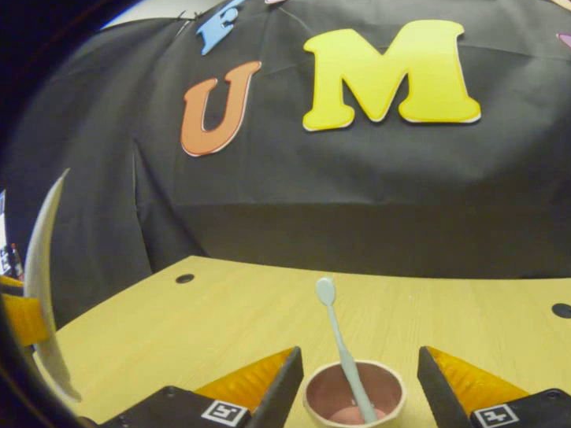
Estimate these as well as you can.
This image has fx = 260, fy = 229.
Q: Estimate how far the surface at [518, 127] lies from the surface at [328, 119] in the physical scene. Give it in cm. Leave out the unit.
A: 36.7
Q: What's the range from the camera to the surface at [405, 254] in cm? Leave out the unit.
A: 45.3
Q: Which is farther away in this picture, the surface at [527, 130] or the surface at [328, 119]?
A: surface at [328, 119]
Q: How much is the distance from the surface at [527, 130] to the surface at [405, 254] in cm? Leave out the unit.
A: 37.2
Q: What depth does the camera see the surface at [518, 127] at in cm? Leave out the unit.
A: 27.4
Q: The surface at [180, 138] — depth in cm? Leave out the unit.
A: 72.1
Q: What is the depth value of the surface at [501, 370] in cm? Leave out the unit.
A: 15.8
Q: Work out how far the surface at [501, 370] is from the surface at [313, 119]. Give it in cm. Leave out the unit.
A: 58.9
